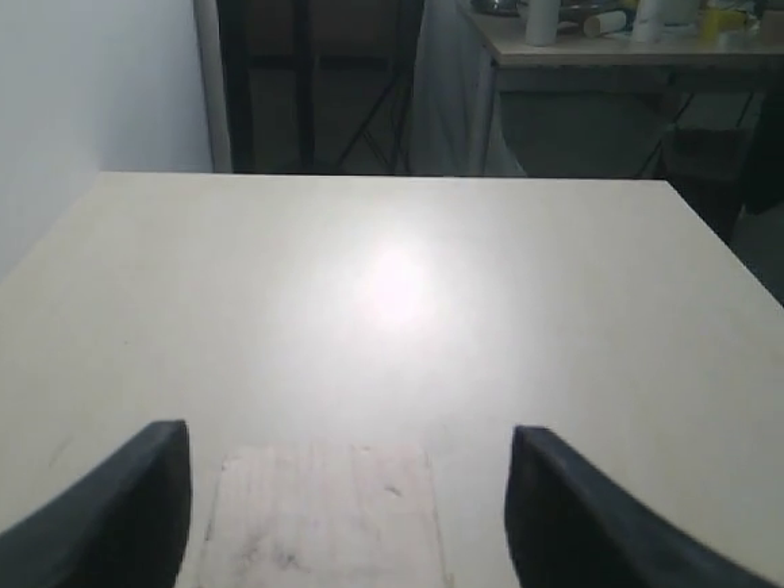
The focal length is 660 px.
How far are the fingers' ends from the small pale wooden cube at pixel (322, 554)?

2.0 cm.

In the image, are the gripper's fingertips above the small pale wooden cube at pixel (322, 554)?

Yes.

